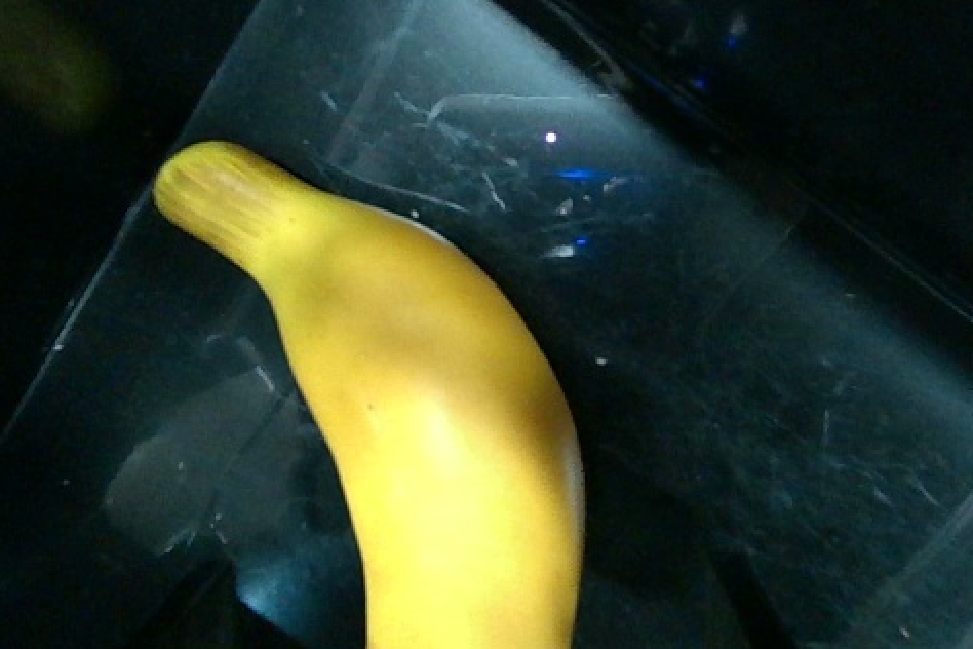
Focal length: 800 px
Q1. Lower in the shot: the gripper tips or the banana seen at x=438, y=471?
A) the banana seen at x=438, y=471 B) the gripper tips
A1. B

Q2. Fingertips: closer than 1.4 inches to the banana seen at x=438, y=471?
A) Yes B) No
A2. B

